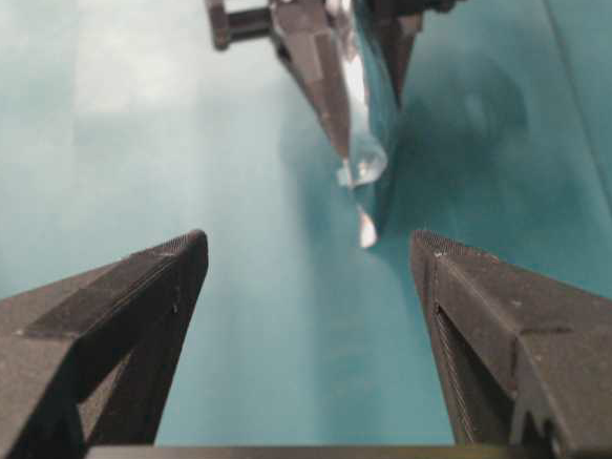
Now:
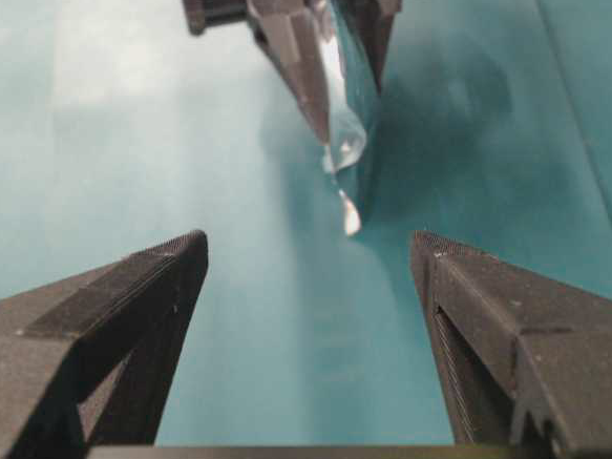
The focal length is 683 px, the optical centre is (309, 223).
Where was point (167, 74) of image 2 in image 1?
[186, 84]
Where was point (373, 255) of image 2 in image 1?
[387, 267]
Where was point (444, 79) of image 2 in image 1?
[459, 95]
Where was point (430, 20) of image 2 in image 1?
[446, 37]
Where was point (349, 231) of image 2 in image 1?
[365, 243]
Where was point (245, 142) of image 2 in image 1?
[262, 153]
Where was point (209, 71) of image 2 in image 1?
[228, 83]
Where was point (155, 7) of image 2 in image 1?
[176, 20]
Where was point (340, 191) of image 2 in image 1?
[357, 205]
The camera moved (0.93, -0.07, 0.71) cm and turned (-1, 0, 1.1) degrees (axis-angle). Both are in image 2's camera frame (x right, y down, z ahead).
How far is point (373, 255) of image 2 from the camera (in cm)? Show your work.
Match in image 1: (387, 267)
Lens distortion: small
With the camera's turn undone = (387, 267) rotated by (1, 0, -1.1) degrees = (388, 254)
Shift in x = 388 − 373 = 15 px
Pixels from centre = 388 − 309 = 79 px
Depth = (focal length × move right − pixels from centre × move ahead) ÷ shift = (683 × 0.93 − 79 × 0.71) ÷ 15 = (635.19 − 56.09) ÷ 15 = 579.1 ÷ 15 = 38.6 cm
